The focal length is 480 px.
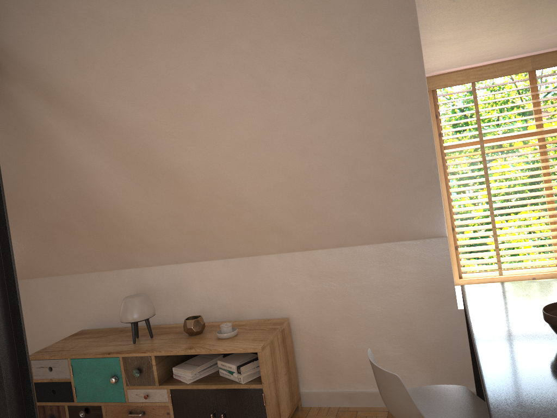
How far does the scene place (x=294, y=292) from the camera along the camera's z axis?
335cm

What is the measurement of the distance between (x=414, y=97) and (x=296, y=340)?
197 centimetres

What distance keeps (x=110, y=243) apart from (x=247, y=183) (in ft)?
4.30

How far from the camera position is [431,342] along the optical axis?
3.09 m

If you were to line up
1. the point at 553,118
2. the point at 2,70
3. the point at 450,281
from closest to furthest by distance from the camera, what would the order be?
1. the point at 2,70
2. the point at 450,281
3. the point at 553,118

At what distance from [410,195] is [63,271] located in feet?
9.25

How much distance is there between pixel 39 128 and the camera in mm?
2524

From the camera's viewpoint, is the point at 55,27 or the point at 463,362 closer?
the point at 55,27

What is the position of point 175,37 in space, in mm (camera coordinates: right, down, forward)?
(-425, -626, 1996)

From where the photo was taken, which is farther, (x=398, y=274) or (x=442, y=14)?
(x=398, y=274)

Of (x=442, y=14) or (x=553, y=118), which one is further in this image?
(x=553, y=118)

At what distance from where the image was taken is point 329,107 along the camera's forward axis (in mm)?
2237

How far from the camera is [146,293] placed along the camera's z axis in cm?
373

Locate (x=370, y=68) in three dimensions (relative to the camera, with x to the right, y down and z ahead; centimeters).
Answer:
(39, -51, 204)

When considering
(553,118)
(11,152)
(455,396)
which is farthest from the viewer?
(553,118)

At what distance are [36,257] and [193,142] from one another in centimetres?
203

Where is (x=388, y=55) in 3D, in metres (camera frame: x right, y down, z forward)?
(0.45, -0.55, 1.98)

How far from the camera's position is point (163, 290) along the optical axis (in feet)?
12.1

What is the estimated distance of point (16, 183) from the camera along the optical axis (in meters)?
2.95

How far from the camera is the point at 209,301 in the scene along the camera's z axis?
356 centimetres

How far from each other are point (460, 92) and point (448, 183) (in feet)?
2.20

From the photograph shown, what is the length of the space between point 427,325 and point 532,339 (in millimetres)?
1525

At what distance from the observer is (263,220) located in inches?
120
